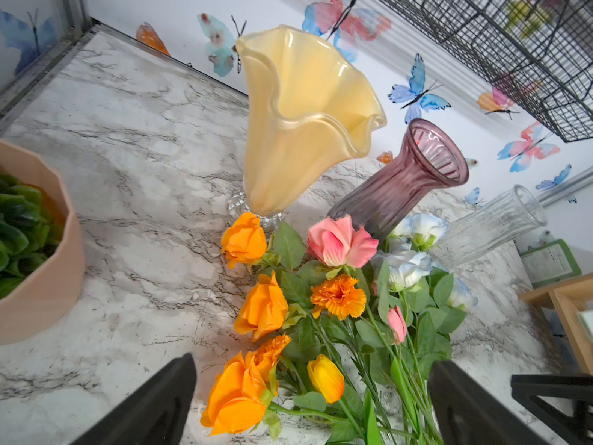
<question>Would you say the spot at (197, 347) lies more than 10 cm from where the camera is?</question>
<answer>yep</answer>
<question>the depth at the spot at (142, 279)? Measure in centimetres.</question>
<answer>30.5 cm</answer>
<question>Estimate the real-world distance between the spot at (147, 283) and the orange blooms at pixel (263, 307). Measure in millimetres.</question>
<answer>138 mm</answer>
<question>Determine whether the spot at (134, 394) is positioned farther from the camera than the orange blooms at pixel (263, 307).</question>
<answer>nope</answer>
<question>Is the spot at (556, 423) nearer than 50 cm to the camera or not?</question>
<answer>yep</answer>
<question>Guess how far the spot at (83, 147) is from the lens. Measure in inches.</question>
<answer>13.7 in</answer>
